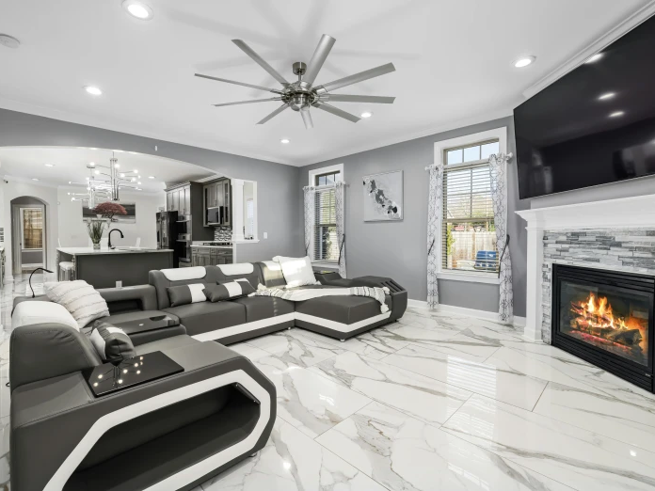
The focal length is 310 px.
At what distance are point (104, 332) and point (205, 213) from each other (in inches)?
272

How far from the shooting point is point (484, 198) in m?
4.47

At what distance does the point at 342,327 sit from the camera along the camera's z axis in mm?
3549

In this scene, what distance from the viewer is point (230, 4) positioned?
2257 mm

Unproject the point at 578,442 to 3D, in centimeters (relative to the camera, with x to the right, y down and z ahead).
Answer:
(148, 116, 184)

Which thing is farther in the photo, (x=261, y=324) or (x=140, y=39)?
(x=261, y=324)

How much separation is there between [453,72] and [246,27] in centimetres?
208

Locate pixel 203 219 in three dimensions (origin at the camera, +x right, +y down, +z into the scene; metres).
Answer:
(-3.31, -0.69, 8.33)

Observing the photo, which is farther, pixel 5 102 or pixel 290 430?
pixel 5 102

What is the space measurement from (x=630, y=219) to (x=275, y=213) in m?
5.55

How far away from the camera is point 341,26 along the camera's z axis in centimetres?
249

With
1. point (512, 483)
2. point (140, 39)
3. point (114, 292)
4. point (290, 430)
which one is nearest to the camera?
point (512, 483)

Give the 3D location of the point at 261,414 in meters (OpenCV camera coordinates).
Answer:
(-0.36, 0.92, 1.69)

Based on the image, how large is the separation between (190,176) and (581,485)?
876cm

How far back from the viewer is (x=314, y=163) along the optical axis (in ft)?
22.4

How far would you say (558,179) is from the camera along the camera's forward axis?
10.6 ft

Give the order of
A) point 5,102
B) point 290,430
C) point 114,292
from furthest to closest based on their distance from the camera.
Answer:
1. point 5,102
2. point 114,292
3. point 290,430

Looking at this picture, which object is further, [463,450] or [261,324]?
[261,324]

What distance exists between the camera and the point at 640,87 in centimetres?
232

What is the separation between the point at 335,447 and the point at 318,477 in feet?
0.80

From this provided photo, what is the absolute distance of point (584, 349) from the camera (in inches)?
119

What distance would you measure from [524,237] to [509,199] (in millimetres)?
535

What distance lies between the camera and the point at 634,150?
242 cm
